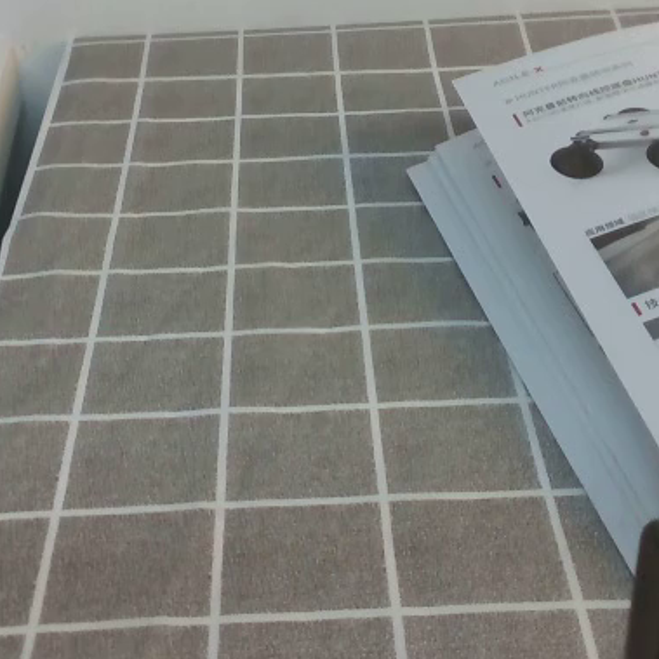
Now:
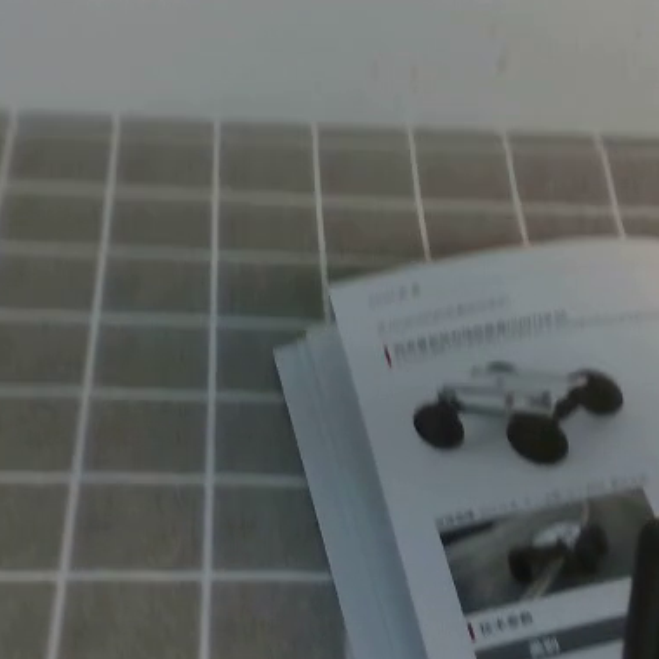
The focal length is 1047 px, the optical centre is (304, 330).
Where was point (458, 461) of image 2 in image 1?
[600, 184]
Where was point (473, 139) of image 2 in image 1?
[580, 13]
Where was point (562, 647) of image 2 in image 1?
out of view
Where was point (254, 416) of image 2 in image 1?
[393, 217]
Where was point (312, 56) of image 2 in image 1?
out of view
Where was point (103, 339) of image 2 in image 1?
[245, 177]
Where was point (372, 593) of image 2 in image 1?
[531, 324]
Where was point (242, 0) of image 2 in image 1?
out of view
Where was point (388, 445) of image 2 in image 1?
[530, 191]
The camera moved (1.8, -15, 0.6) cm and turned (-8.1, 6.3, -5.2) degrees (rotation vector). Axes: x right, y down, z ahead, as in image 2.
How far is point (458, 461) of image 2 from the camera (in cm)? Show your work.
In image 1: (600, 184)
Lens distortion: small
With the camera's turn undone = (600, 184) rotated by (8.1, -6.3, 5.2) degrees = (504, 58)
Parallax in y = 58 - 461 = -403 px
Pixels from centre = 58 - 330 = -272 px
Depth = (focal length · move down - pixels from centre · move ahead) / parallax = (1047 · (-15) - (-272) · 0.6) / (-403) = (-15705 - (-163.2)) / (-403) = -15541.8 / (-403) = 38.6 cm
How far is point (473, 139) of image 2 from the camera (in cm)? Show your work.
In image 1: (580, 13)
Lens distortion: small
With the camera's turn undone = (580, 13) rotated by (8.1, -6.3, 5.2) degrees = (506, -124)
Parallax in y = -124 - 139 = -263 px
Pixels from centre = -124 - 330 = -454 px
Depth = (focal length · move down - pixels from centre · move ahead) / parallax = (1047 · (-15) - (-454) · 0.6) / (-263) = (-15705 - (-272.4)) / (-263) = -15432.6 / (-263) = 58.7 cm
